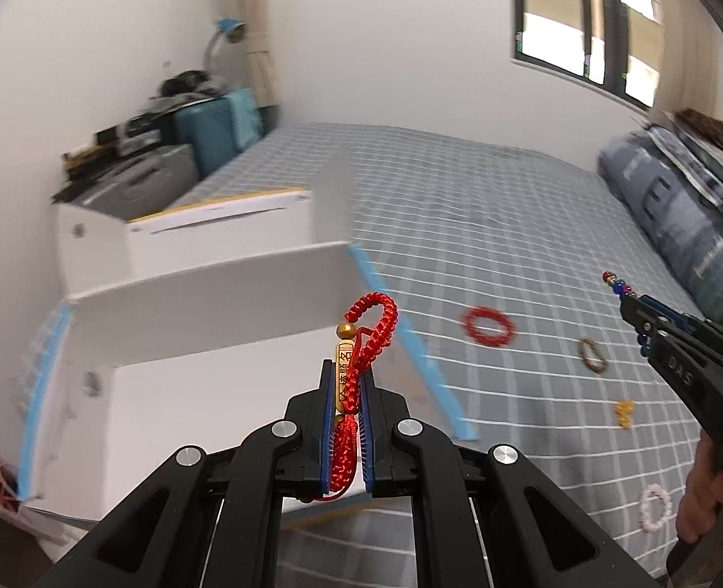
Along the camera's viewing axis, the point at (x=398, y=385) is 26 centimeters out.
Between the point at (x=218, y=478) and the point at (x=531, y=305), the distance is 49 centimeters.
The range from the camera to the point at (x=345, y=62) is 98 centimeters.
